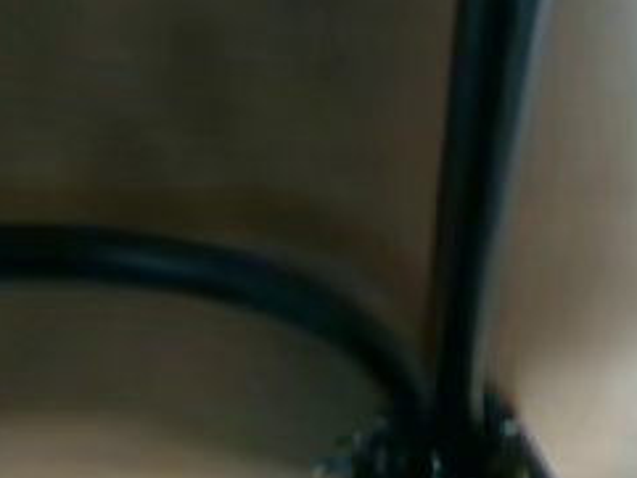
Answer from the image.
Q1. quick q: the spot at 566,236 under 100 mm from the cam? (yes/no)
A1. yes

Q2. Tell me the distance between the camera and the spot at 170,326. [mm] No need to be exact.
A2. 94 mm

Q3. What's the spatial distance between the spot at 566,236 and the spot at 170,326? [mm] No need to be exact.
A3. 42 mm

